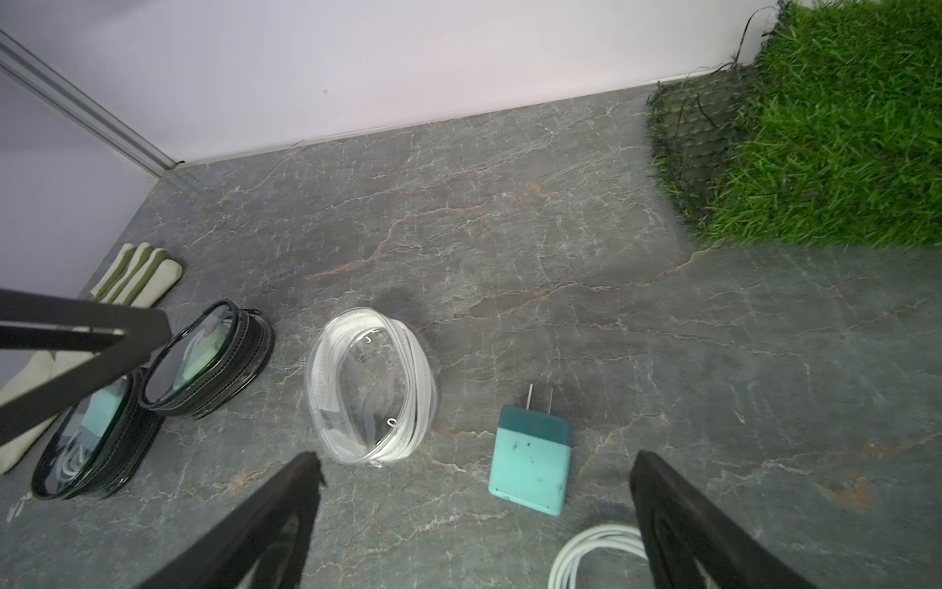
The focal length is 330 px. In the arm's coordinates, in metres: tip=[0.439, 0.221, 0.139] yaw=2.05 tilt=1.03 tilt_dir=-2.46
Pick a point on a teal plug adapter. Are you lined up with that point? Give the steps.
Teal plug adapter: pixel (531, 459)
Going straight down, the gripper lands at: (532, 485)
Error right in the picture: about 0.000 m
Error up in the picture: about 0.011 m
Picture right, in the arm's axes = (cos(yaw), sin(yaw)) = (cos(2.05), sin(2.05)) = (-0.461, 0.887)
Picture up, in the arm's axes = (-sin(yaw), cos(yaw)) = (-0.887, -0.461)
Move = error right * picture right + error up * picture up = 0.000 * (-0.461, 0.887) + 0.011 * (-0.887, -0.461) = (-0.010, -0.005) m
Goal = tip + move = (0.439, 0.221) + (-0.010, -0.005) = (0.429, 0.216) m
Distance to move = sqrt((-0.010)^2 + (-0.005)^2) = 0.011 m
Lined up (within 0.02 m)? 0.011 < 0.02, so yes
